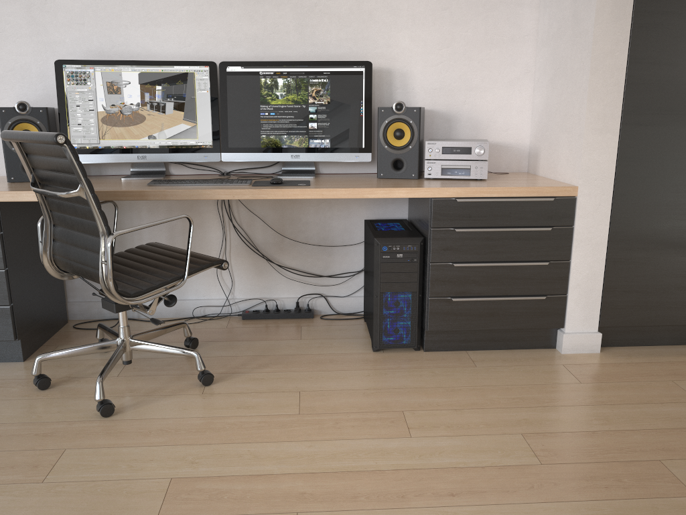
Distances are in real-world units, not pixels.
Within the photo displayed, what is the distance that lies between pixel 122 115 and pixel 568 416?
7.47 feet

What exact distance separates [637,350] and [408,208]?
1.25 meters

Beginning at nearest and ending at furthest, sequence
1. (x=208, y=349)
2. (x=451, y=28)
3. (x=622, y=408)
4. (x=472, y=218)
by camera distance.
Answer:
(x=622, y=408) → (x=472, y=218) → (x=208, y=349) → (x=451, y=28)

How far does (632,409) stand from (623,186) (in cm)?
93

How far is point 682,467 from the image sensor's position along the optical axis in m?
1.82

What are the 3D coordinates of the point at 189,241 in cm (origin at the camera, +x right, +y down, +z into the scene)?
(-57, -6, 223)

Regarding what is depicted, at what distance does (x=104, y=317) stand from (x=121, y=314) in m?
0.84

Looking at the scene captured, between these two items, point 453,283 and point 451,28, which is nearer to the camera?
point 453,283

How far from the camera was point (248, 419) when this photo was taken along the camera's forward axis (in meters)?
2.10

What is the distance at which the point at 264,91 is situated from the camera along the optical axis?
110 inches

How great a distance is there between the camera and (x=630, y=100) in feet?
7.98

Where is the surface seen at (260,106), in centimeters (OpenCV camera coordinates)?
(-39, -71, 280)

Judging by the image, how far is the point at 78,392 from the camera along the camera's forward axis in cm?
230

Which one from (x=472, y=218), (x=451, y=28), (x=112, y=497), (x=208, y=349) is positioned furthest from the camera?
(x=451, y=28)

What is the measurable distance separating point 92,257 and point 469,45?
6.57 feet

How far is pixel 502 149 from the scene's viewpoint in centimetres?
305

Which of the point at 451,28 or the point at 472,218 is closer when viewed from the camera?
the point at 472,218

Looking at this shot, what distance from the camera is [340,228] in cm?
309

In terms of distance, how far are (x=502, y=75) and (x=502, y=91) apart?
8 cm

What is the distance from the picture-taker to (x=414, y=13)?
9.39 ft

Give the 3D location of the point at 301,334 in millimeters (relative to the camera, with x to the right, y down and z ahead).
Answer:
(-204, 377, 2896)

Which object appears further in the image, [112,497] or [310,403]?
[310,403]

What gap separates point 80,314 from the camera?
10.2ft
